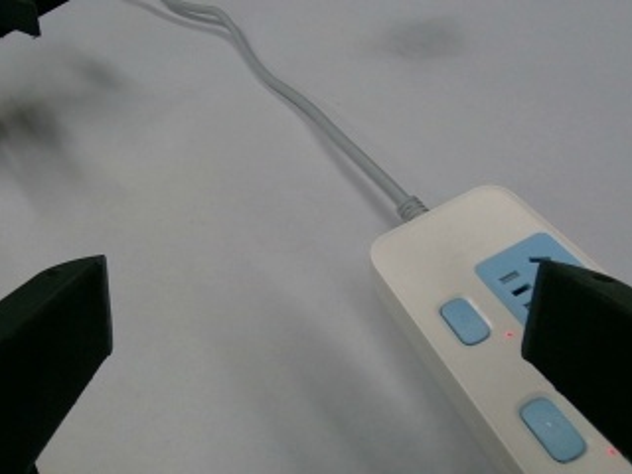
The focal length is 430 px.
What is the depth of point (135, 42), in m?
0.414
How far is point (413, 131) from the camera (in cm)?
25.8
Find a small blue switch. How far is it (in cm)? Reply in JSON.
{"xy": [465, 320], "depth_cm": 15.9}
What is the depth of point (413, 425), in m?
0.169
